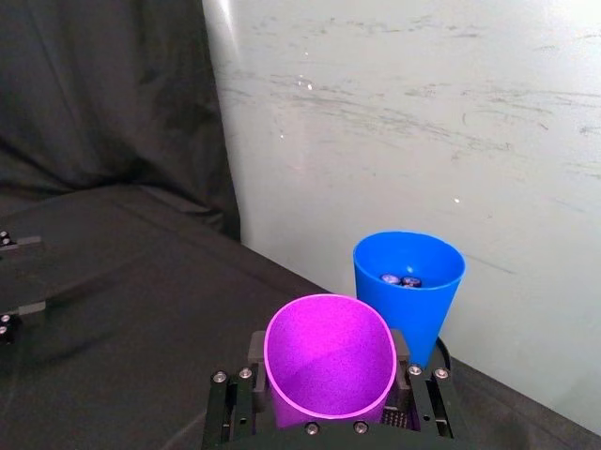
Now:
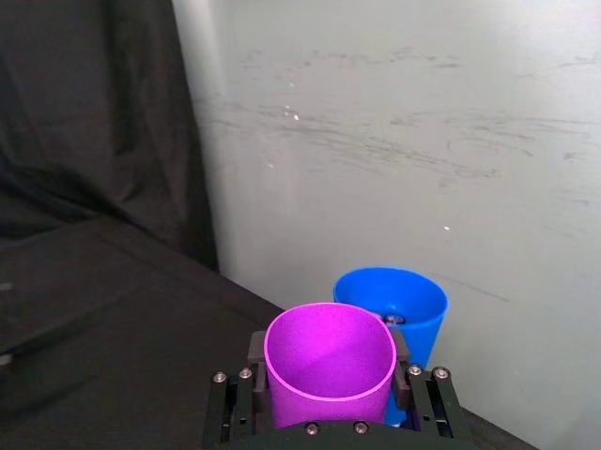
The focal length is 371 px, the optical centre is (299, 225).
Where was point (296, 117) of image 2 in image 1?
[309, 87]
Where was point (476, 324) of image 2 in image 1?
[480, 295]
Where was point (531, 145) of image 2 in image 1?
[547, 119]
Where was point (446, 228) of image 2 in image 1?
[456, 200]
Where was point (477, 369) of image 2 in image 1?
[478, 339]
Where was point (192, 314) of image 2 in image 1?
[208, 276]
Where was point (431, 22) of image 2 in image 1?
out of view
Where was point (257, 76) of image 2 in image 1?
[271, 43]
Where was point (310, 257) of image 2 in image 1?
[318, 228]
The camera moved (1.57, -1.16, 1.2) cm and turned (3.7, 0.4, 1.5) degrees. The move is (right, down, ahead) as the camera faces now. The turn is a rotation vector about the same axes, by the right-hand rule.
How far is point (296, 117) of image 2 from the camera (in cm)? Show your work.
In image 1: (309, 87)
Lens distortion: small
Corrected for the turn = (309, 87) rotated by (-3.7, -0.4, -1.5) degrees = (303, 114)
Disparity in x = 303 - 296 = 7 px, too small to triangulate
Depth by eye: about 72.0 cm
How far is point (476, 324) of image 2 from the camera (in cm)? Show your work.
In image 1: (480, 295)
Lens distortion: small
Corrected for the turn = (480, 295) rotated by (-3.7, -0.4, -1.5) degrees = (481, 315)
Disparity in y = 315 - 324 = -9 px, too small to triangulate
Depth by eye: about 60.3 cm
